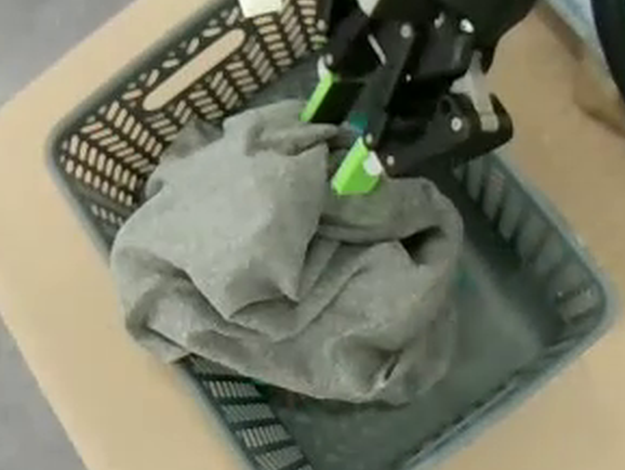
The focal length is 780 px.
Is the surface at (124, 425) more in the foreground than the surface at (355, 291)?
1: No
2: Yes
1

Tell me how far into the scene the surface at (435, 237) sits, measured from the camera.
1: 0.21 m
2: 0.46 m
2

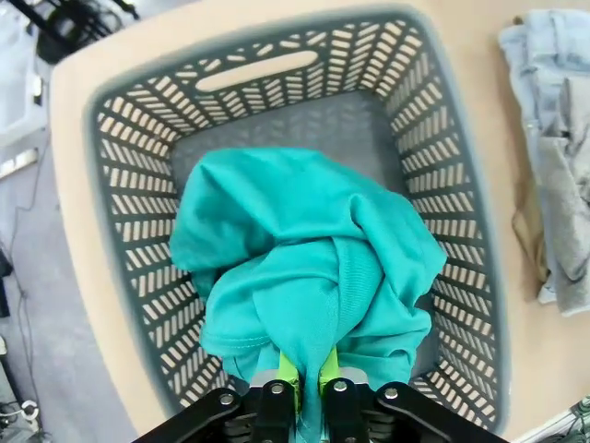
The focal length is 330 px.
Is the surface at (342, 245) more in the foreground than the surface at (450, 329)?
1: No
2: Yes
2

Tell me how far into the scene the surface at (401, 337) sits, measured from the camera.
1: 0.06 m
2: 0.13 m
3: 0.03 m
2

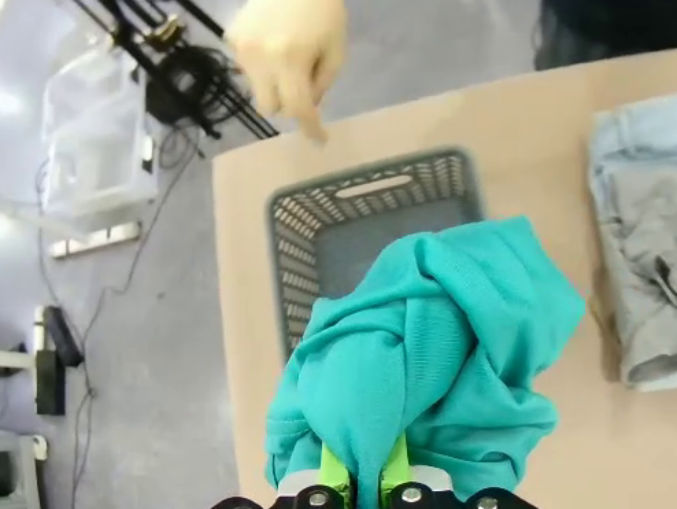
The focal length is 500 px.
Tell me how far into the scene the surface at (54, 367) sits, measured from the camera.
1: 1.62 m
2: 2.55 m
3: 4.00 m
1

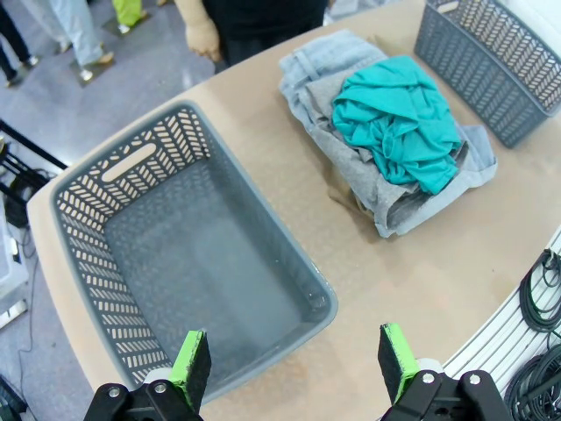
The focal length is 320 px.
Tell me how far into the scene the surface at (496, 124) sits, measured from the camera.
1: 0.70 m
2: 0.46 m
2

